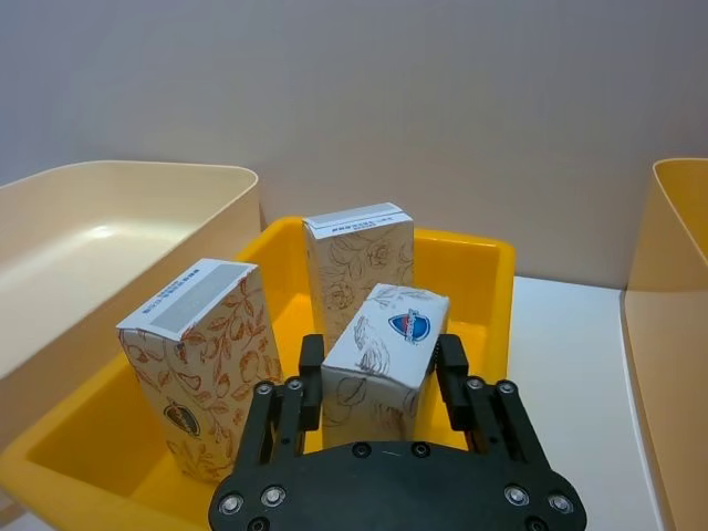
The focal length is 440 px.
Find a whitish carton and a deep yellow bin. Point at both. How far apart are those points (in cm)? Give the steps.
Whitish carton: pixel (377, 367), depth ≈ 15.0 cm
Deep yellow bin: pixel (92, 467), depth ≈ 19.1 cm
Gap in the image plane ≈ 13.6 cm
Depth gap = 19.1 - 15.0 = 4.1 cm
Straight-line distance = √(gap in the image plane² + depth gap²) = √(13.6² + 4.1²) = 14.2 cm
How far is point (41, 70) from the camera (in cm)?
46.2
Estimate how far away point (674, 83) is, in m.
0.292
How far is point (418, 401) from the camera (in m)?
0.147
